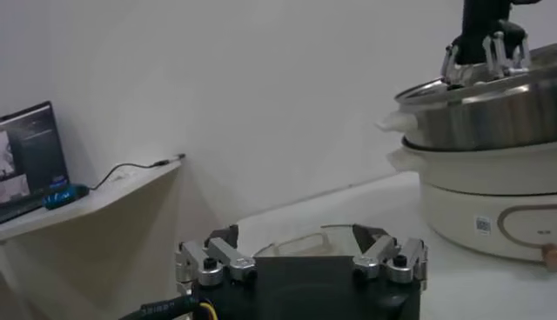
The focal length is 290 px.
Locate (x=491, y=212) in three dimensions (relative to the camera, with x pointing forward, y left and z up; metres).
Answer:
(0.327, -0.244, -0.055)

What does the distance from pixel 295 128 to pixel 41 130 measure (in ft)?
2.230

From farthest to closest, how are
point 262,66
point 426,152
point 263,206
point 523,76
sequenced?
point 263,206 > point 262,66 > point 426,152 > point 523,76

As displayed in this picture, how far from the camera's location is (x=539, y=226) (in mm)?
300

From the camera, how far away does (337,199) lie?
0.704 m

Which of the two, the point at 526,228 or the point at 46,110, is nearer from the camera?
the point at 526,228

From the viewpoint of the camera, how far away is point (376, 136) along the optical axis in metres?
0.726

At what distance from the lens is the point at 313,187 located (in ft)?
2.525

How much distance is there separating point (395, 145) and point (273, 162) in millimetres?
315

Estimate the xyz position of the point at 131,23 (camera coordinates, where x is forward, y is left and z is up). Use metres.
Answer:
(0.716, 0.369, 0.356)

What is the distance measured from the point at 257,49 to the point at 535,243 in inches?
24.96

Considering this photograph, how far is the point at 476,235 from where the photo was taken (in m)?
0.349

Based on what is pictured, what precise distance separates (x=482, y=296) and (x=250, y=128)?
1.906 ft

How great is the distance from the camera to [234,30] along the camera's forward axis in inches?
27.53

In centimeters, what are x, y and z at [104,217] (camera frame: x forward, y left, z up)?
(84.0, 51.5, -15.6)

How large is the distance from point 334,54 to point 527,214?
519 millimetres

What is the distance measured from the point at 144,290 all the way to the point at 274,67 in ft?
2.528

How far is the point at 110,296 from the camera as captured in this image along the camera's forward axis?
2.948 ft

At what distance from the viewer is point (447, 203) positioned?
375 mm

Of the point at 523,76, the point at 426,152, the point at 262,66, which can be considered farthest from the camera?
the point at 262,66

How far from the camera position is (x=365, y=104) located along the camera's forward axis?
2.331 feet

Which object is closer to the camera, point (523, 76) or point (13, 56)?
point (523, 76)

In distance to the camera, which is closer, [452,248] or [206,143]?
[452,248]
